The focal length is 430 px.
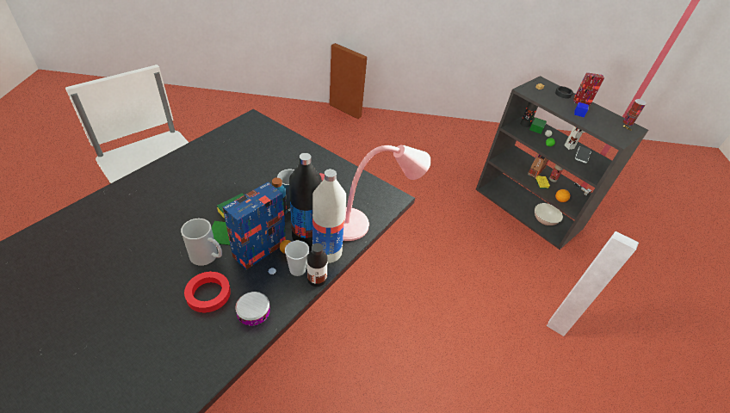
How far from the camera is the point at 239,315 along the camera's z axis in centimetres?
108.9

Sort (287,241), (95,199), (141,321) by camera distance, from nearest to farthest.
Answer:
1. (141,321)
2. (287,241)
3. (95,199)

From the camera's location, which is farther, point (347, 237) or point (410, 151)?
point (347, 237)

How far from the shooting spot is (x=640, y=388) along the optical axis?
6.817ft

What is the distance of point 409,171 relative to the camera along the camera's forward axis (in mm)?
1240

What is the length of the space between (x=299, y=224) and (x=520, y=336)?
4.986ft

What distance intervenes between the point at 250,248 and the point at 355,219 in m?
0.351

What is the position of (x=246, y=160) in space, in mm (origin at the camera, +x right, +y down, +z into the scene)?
(-429, -167, 1565)

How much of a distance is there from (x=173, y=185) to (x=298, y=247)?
1.765ft

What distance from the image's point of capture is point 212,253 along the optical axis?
1.219m

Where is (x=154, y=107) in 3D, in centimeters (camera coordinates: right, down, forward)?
(-110.9, -52.4, 227.4)

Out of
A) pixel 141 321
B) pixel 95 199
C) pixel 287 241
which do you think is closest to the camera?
pixel 141 321

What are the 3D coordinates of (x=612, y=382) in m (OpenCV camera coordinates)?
(1.197, 0.851, 2.087)

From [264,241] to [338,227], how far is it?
22.0 centimetres

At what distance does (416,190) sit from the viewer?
9.658 feet

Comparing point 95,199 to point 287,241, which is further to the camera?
point 95,199

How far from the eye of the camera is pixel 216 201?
4.614 ft

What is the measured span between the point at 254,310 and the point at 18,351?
0.542 m

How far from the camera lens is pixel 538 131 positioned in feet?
8.567

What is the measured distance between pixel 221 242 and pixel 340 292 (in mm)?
1128

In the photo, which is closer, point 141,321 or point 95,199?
point 141,321

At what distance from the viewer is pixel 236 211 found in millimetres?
1102

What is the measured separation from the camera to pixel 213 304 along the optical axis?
1115 millimetres
